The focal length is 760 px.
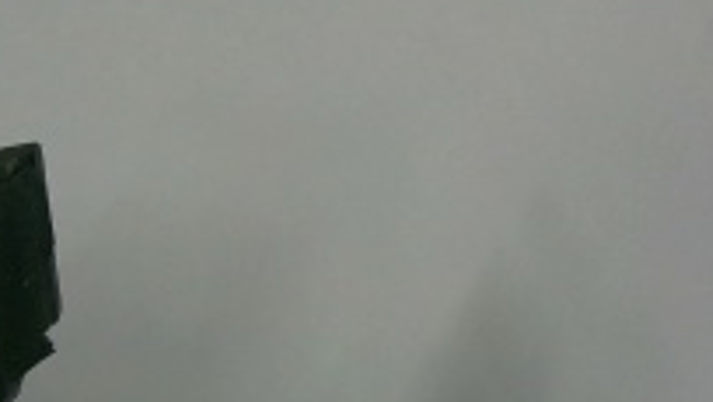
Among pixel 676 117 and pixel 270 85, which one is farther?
pixel 676 117

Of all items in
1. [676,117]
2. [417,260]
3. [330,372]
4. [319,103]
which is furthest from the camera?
[676,117]

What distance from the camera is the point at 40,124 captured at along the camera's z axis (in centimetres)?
18.8

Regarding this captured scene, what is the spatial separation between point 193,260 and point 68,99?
5.8 centimetres

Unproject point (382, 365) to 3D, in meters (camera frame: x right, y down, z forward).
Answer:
(0.006, 0.035, 0.166)

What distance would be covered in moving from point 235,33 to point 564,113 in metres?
0.10

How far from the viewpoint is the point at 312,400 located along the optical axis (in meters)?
0.16

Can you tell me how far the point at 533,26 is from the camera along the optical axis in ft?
0.80

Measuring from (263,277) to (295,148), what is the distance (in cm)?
3.9

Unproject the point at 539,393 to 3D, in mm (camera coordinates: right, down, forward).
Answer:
(40, 41, 168)

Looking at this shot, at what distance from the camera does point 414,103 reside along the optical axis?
0.702 ft

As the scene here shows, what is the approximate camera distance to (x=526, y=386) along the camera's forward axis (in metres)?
0.17

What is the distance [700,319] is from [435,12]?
119mm

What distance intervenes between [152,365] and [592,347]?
98mm

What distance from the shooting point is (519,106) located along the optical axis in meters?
0.22

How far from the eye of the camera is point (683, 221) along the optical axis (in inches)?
8.05

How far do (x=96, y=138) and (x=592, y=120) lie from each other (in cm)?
13.8

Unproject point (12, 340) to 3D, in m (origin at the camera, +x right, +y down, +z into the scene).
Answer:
(-0.036, 0.014, 0.079)

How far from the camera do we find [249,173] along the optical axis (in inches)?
7.47

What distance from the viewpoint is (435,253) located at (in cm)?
18.5

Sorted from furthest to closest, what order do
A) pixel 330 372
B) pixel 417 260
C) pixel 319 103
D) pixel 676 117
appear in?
pixel 676 117 > pixel 319 103 > pixel 417 260 > pixel 330 372

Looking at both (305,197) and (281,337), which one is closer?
(281,337)

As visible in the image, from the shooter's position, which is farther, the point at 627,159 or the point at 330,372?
the point at 627,159
